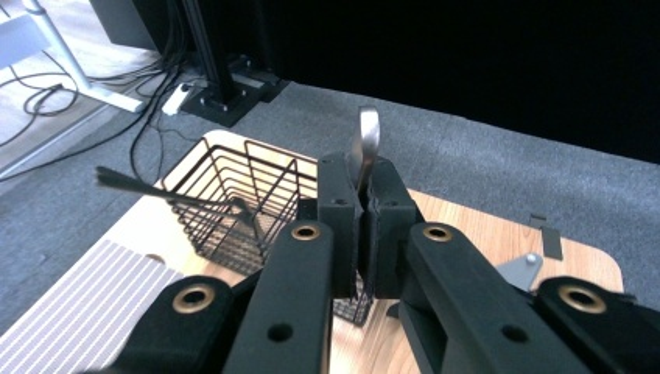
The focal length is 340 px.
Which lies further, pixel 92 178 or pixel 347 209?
pixel 92 178

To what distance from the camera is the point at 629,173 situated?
1319mm

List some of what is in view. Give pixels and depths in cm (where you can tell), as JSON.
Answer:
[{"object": "thin dark rod", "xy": [134, 183]}, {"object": "silver metal utensil", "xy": [369, 136], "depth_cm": 8.6}, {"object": "basket", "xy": [235, 194]}]

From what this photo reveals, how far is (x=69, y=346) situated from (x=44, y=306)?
6.2 centimetres

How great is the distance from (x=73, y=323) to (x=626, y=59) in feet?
4.11

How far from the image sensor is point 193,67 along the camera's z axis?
176.4cm

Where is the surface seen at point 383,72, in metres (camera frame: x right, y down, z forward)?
(0.192, -0.413, 1.214)

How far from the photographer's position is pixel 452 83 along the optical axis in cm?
112.9

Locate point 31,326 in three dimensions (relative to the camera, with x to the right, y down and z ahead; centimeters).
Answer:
(-31.4, 14.6, 35.3)

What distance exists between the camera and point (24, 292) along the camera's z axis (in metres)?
1.00

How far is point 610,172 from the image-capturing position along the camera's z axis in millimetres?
1324

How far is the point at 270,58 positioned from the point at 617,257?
1.45 m

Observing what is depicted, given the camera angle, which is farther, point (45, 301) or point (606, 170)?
point (606, 170)

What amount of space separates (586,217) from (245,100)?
1.43 metres

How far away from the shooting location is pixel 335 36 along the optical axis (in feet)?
3.94

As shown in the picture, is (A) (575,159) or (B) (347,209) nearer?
(B) (347,209)

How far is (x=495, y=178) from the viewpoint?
1310mm

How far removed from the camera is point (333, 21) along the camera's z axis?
1.16 m
